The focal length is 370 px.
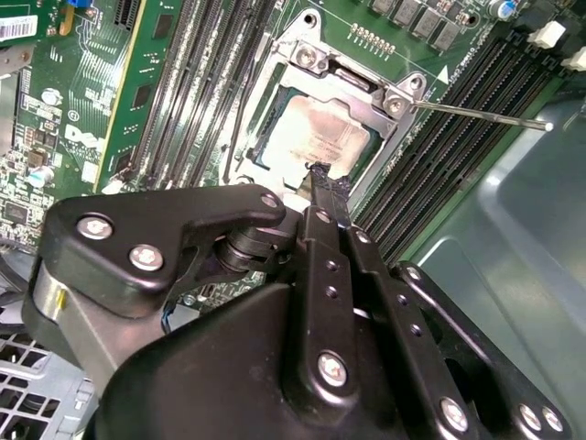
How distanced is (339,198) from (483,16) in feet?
0.325

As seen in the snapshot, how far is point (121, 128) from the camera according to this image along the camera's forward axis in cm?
15.1

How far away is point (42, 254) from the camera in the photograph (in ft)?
0.231

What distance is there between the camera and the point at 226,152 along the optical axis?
0.183 meters

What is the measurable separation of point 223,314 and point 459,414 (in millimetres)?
47

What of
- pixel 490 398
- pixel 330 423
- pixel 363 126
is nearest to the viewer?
pixel 330 423

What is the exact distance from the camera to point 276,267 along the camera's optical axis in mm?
116

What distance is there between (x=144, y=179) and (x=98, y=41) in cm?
6.4

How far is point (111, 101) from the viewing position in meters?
0.171

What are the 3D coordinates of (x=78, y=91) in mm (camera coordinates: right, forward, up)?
(-99, 167, 59)

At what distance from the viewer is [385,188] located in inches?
7.71

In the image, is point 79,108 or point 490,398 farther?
point 79,108

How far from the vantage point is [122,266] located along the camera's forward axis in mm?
66

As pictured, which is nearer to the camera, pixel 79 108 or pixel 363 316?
pixel 363 316

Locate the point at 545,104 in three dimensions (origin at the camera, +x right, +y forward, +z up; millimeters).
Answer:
(121, 172, 55)

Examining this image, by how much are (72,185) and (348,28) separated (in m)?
0.161

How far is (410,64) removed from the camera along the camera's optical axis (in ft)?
0.532
